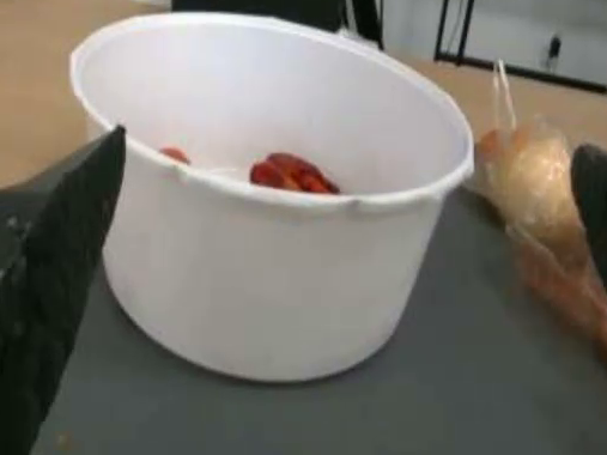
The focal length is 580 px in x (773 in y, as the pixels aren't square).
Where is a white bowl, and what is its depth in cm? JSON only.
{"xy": [260, 284], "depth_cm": 26.0}
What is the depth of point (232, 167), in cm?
43.4
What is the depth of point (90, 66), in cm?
32.8
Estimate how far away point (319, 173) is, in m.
0.413
